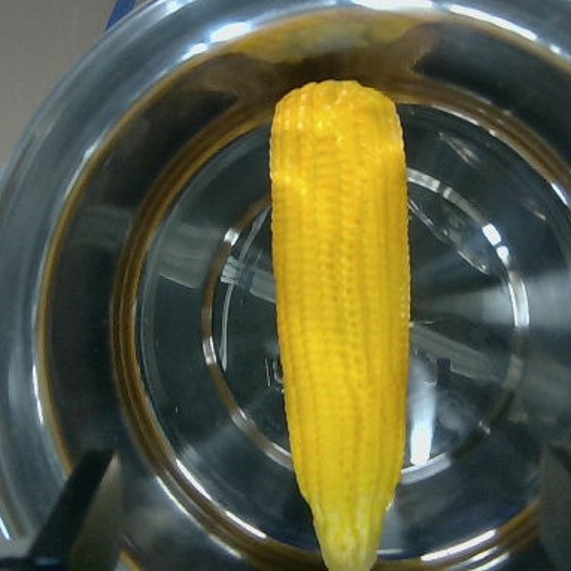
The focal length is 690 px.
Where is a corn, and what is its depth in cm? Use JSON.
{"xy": [337, 164], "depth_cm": 23.6}
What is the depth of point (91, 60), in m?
0.215
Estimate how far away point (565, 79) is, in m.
0.213
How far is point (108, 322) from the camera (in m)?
0.263
